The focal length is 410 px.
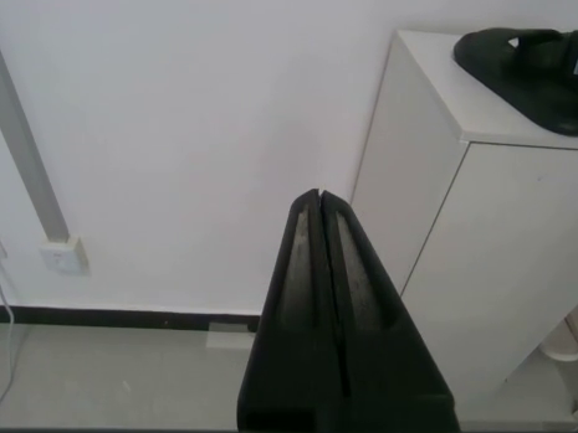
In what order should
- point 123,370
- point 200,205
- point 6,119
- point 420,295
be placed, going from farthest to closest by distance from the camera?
point 123,370, point 200,205, point 6,119, point 420,295

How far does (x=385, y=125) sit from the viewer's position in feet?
1.990

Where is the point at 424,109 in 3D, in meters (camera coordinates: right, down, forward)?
(0.156, -0.124, 0.465)

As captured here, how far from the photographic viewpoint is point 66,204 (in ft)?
2.538

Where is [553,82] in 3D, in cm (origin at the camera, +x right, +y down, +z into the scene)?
(28.6, -14.6, 43.2)

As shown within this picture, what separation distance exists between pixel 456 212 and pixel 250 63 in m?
0.387

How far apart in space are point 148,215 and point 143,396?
45.1 centimetres

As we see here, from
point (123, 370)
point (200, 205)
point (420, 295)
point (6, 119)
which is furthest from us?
point (123, 370)

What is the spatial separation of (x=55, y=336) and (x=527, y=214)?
1061 mm

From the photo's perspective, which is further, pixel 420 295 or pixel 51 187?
pixel 51 187

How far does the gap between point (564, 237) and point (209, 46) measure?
54.5 centimetres

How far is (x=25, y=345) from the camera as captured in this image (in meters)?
0.965

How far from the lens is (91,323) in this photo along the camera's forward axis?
1006 millimetres

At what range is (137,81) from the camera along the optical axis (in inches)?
24.72

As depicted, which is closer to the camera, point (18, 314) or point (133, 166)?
point (133, 166)

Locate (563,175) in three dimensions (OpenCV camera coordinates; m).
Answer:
(0.278, -0.042, 0.405)

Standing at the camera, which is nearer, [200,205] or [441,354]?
[441,354]

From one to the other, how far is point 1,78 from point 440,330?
76.8cm

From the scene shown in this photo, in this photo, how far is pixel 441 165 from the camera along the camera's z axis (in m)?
0.415

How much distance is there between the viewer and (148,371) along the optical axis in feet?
3.166

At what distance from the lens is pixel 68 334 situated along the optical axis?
997mm

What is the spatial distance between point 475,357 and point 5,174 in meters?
0.892

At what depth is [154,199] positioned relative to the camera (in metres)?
0.776
